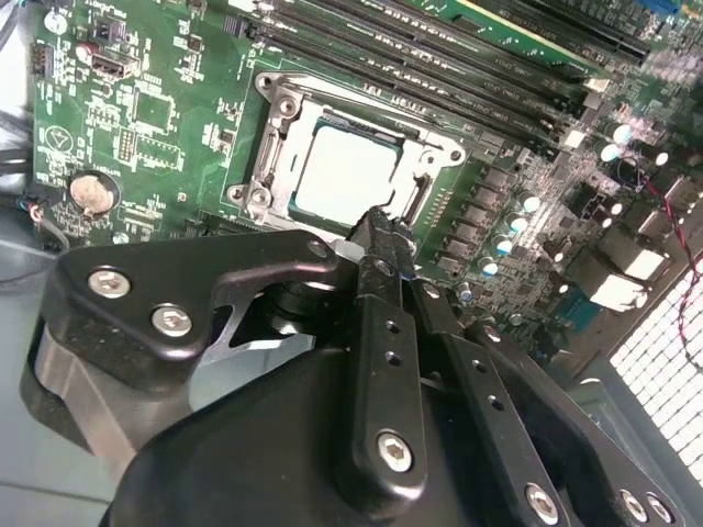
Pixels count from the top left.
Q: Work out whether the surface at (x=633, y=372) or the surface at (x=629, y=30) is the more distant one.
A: The surface at (x=633, y=372).
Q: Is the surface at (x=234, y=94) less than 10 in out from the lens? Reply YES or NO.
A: YES.
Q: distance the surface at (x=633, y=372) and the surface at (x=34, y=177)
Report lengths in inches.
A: Approximately 12.3 in.
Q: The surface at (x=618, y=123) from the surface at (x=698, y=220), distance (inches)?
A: Approximately 2.4 in.
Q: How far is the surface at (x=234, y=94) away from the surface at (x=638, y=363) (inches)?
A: Approximately 9.1 in.
